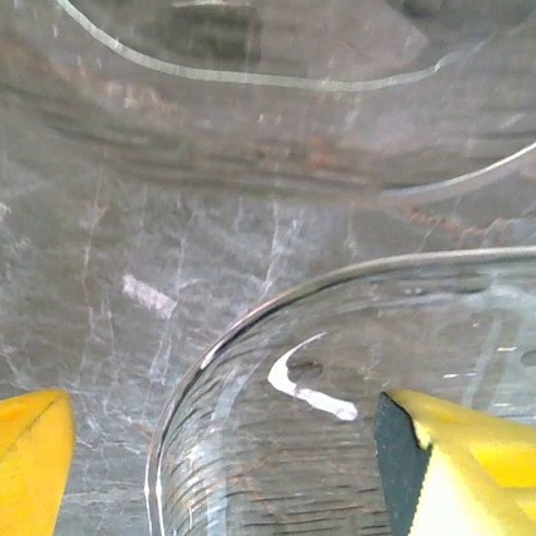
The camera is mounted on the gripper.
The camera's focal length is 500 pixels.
**Question:** What is the depth gap between the gripper fingertips and the clearer plate located at x=505, y=333, along the approach direction only?
**Answer:** roughly 0.037 meters

**Question:** Estimate the left/right move needed to align the gripper with the clearer plate located at x=505, y=333.
**Answer:** 0.075 meters to the right

